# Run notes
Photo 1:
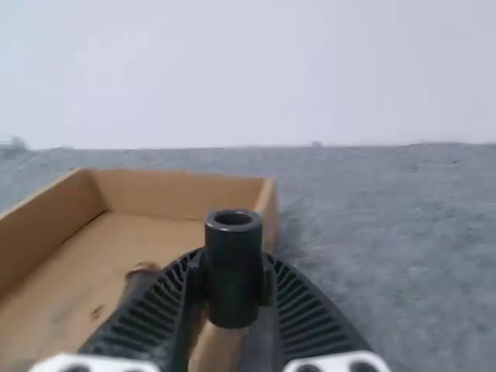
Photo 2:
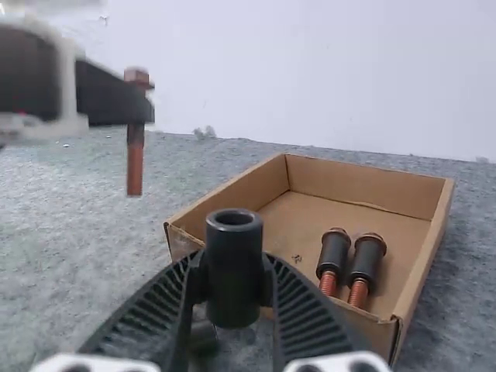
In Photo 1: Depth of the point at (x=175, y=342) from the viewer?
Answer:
79 millimeters.
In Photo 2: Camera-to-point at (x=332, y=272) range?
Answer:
217 millimeters.
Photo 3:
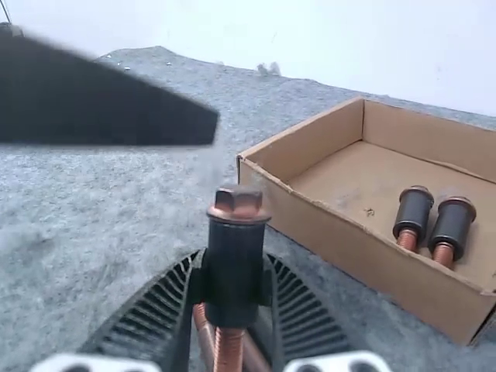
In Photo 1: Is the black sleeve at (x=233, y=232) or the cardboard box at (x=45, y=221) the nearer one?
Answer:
The black sleeve.
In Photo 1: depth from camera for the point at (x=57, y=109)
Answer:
384 millimeters.
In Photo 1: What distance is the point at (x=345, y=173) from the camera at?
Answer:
302 millimeters.
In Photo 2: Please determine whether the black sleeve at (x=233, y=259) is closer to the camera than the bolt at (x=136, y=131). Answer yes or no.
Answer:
Yes.
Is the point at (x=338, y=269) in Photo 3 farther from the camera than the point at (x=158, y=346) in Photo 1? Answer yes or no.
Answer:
Yes.
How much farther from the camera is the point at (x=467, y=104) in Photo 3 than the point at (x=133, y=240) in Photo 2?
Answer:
82 millimeters.
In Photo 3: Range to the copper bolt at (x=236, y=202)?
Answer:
105 millimeters.
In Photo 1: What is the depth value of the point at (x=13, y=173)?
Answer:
362 millimeters.
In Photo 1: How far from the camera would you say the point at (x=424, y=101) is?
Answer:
320 millimeters.
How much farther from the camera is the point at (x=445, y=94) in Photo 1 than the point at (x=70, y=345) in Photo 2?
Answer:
117 millimeters.
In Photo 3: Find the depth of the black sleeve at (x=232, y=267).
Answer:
106 millimeters.
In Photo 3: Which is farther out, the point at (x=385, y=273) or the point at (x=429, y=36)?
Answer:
The point at (x=429, y=36).
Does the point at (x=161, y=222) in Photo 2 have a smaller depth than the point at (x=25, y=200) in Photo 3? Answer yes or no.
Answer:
No.
